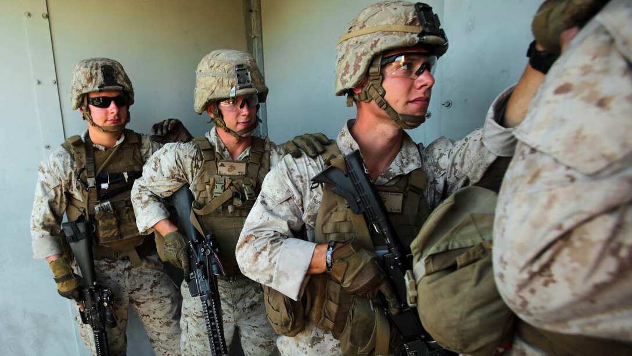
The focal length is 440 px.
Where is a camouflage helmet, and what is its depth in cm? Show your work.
Pixel: (227, 78)
Endpoints: (195, 85), (260, 71)
Size in pixels = √((260 - 195)² + (85 - 71)²) = 66 px
True size ≈ 25.5 cm
Distance from the camera = focal length × true size / size in pixels = 440 × 25.5 / 66 = 170.0 cm
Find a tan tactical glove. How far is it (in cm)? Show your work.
Pixel: (361, 273)
Endpoints: (334, 248), (399, 309)
Size in pixels = √((399 - 334)² + (309 - 248)²) = 89 px
True size ≈ 21.0 cm
Distance from the camera = focal length × true size / size in pixels = 440 × 21.0 / 89 = 103.8 cm
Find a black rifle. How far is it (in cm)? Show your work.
Pixel: (203, 271)
Endpoints: (182, 185), (223, 355)
Size in pixels = √((223 - 182)² + (355 - 185)²) = 175 px
True size ≈ 59.3 cm
Distance from the camera = focal length × true size / size in pixels = 440 × 59.3 / 175 = 149.1 cm
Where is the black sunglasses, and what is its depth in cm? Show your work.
Pixel: (107, 101)
Endpoints: (88, 102), (126, 100)
Size in pixels = √((126 - 88)² + (102 - 100)²) = 38 px
True size ≈ 16.0 cm
Distance from the camera = focal length × true size / size in pixels = 440 × 16.0 / 38 = 185.3 cm
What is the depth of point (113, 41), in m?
2.154
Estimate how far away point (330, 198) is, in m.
1.112
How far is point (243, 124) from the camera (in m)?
1.642
